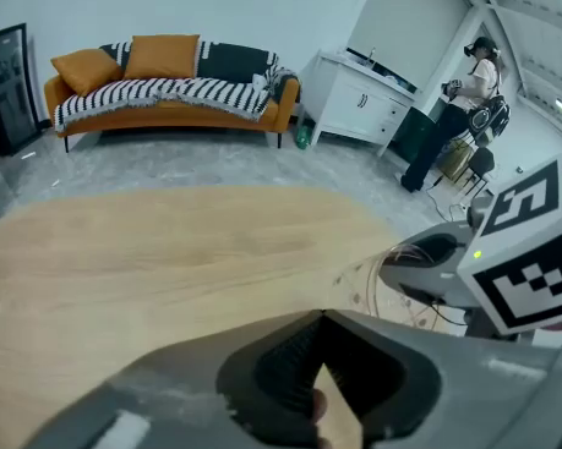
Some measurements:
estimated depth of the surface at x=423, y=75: 1.47 m
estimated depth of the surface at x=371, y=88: 1.17 m
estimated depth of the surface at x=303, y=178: 1.21 m
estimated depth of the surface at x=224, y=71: 1.20 m
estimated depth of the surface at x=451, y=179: 2.11 m
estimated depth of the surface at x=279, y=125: 1.17 m
